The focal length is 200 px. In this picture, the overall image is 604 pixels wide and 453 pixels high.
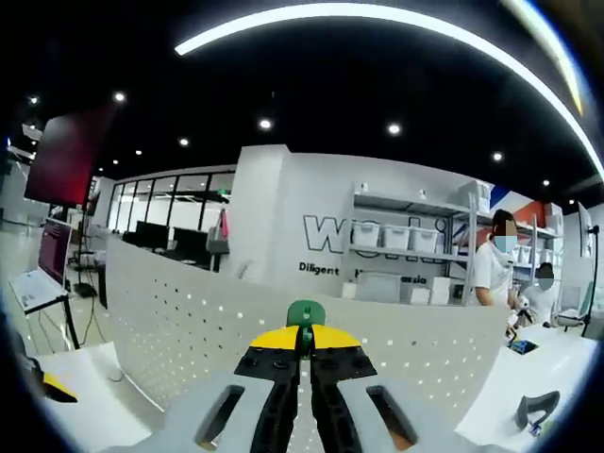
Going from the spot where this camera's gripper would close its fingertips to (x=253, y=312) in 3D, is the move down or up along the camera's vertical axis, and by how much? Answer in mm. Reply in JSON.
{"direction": "down", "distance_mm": 27}

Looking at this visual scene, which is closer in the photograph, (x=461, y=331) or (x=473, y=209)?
(x=461, y=331)

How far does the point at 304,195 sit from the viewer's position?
2.75 m

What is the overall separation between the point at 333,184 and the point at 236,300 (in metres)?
2.65

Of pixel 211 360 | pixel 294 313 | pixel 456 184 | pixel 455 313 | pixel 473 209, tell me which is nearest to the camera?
pixel 294 313

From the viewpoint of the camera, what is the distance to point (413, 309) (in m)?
0.16

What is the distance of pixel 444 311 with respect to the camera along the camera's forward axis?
152mm

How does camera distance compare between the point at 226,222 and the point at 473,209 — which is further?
the point at 226,222

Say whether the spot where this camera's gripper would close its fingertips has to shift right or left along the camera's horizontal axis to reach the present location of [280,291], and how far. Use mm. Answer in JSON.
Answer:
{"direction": "left", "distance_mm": 35}

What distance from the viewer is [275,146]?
8.716 feet

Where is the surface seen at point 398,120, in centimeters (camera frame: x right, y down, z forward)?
(123.5, -150.0, 212.0)

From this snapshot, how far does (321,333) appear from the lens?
0.10m

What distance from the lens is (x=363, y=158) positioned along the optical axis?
267.0 centimetres

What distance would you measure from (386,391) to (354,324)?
0.13 m

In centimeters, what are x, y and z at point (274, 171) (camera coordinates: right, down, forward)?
(-42.1, -84.7, 259.7)

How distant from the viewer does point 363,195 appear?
200.4 centimetres

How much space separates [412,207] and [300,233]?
1.49 meters

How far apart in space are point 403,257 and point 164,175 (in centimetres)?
538.7

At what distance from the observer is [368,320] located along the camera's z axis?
167 mm

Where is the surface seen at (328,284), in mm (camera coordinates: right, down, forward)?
(310, 665, 2545)

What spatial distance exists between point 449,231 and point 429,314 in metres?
2.84

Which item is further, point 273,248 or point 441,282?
point 273,248

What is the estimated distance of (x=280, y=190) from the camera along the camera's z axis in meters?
2.65

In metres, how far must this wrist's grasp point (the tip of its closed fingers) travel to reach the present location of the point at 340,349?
0.05

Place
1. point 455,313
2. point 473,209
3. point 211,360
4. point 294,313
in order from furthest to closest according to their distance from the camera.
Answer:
point 473,209
point 211,360
point 455,313
point 294,313

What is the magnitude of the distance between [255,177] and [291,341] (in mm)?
2764

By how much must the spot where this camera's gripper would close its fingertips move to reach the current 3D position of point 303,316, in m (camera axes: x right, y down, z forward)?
(-0.012, -0.001, -0.005)
